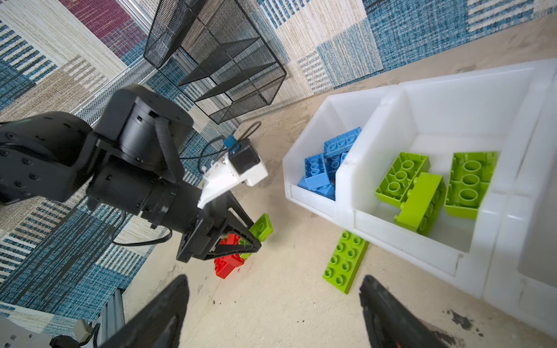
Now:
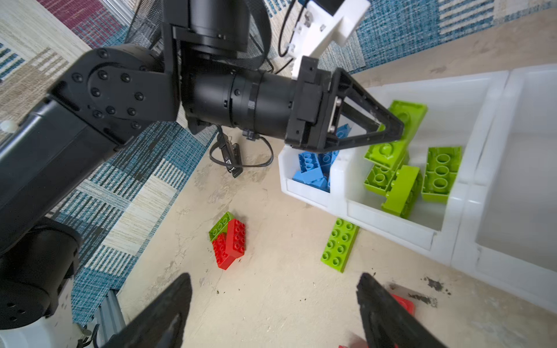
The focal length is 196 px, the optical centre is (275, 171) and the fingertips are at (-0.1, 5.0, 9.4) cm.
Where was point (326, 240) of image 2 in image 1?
[330, 255]
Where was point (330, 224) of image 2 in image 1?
[335, 237]
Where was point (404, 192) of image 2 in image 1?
[423, 204]
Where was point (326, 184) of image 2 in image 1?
[333, 191]
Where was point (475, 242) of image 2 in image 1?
[517, 271]
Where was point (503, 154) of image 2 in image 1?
[554, 158]
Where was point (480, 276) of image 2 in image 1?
[523, 316]
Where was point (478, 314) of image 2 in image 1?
out of view
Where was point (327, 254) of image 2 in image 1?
[331, 271]
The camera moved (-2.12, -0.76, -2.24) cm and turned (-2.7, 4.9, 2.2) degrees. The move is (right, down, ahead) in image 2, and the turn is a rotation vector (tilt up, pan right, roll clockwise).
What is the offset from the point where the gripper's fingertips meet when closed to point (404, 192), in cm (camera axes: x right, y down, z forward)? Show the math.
In image 1: (423, 204)
Lens distortion: small
Corrected for the turn = (423, 204) rotated by (2.7, -4.9, -2.2) degrees = (398, 188)
Disparity in x = 398 - 404 = -6 px, too small to triangulate
Depth by eye ≈ 22.8 cm
Right of the camera ≈ 15.1 cm
Down from the camera ≈ 2.3 cm
Offset = (right, down, depth) - fingertips = (15.1, 2.3, 22.8) - (-0.1, 5.0, 9.4) = (15.2, -2.7, 13.4) cm
Would closing now pinch that exact spot? no
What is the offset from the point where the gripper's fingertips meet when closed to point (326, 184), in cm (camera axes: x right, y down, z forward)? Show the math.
In image 1: (333, 191)
Lens distortion: small
Corrected for the turn = (333, 191) rotated by (2.7, -4.9, -2.2) degrees = (316, 180)
Disparity in x = 316 - 326 = -10 px
Pixels from centre = 316 - 275 = 41 px
Depth = (focal length * move right - pixels from centre * move ahead) / disparity = (196 * (-2.12) - 41 * (-2.24)) / (-10) = (-415.52 - (-91.84)) / (-10) = -323.68 / (-10) = 32.4 cm
Right of the camera ≈ 8.4 cm
Down from the camera ≈ 1.9 cm
Offset = (right, down, depth) - fingertips = (8.4, 1.9, 32.4) - (-0.1, 5.0, 9.4) = (8.5, -3.1, 23.0) cm
Would closing now pinch that exact spot? no
